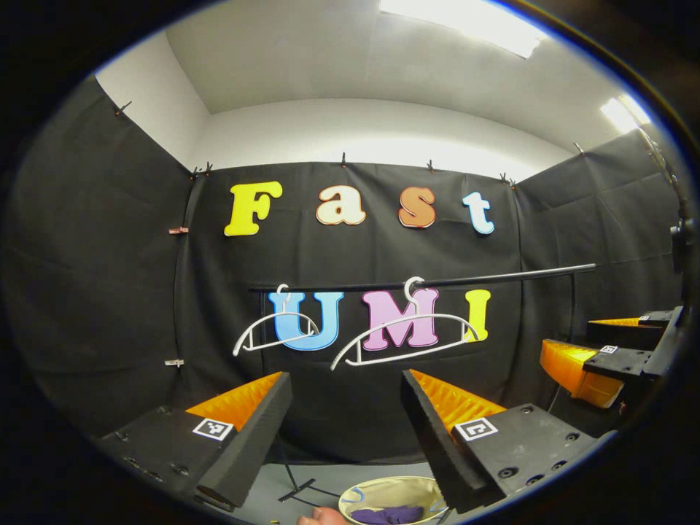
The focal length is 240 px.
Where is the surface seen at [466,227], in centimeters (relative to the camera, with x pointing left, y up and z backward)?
(-61.4, 21.4, -111.0)

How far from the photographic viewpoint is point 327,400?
0.865m

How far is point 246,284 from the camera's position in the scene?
964mm

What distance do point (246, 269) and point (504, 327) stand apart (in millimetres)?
1328

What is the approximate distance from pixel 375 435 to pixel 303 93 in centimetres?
283.7

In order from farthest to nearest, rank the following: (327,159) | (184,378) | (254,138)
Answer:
(254,138), (327,159), (184,378)

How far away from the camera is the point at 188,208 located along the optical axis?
39.63 inches

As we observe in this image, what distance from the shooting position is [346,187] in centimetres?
111.6

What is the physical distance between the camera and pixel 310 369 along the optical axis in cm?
89.8

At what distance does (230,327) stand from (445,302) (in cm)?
100.4

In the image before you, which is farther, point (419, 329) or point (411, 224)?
point (411, 224)

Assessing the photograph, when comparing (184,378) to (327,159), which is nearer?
(184,378)

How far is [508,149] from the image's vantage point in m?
1.442

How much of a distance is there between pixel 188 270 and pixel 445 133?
2.003 meters

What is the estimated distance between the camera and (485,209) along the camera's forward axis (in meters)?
1.145

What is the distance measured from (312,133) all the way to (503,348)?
1988 millimetres

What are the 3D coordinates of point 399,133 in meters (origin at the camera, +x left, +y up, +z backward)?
(-0.371, 1.092, -1.454)

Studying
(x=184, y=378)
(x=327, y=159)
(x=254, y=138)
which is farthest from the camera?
(x=254, y=138)

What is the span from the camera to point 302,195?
3.564ft

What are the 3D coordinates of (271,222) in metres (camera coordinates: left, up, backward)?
(0.369, 0.218, -1.040)

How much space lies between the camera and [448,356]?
0.947 metres

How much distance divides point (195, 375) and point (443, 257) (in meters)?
1.396
